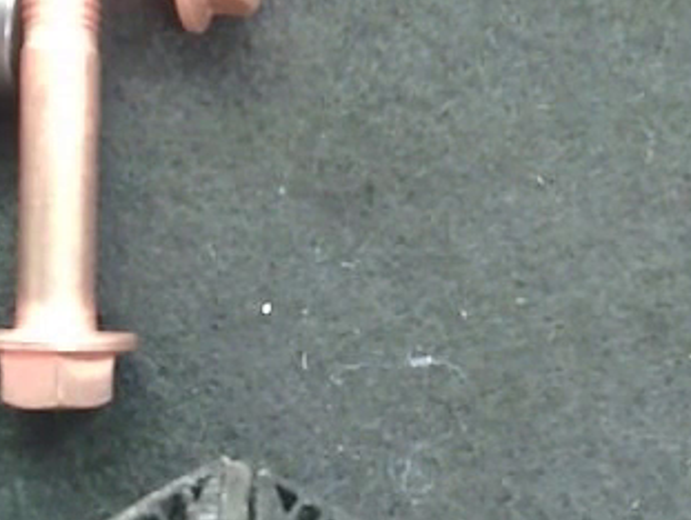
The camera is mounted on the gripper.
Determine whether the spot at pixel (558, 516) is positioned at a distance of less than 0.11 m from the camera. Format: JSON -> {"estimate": false}
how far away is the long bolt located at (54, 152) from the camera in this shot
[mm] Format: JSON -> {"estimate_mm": 149}
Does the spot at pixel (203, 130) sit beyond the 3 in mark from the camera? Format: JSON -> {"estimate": true}
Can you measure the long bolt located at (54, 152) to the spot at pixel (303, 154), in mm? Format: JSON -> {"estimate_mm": 42}
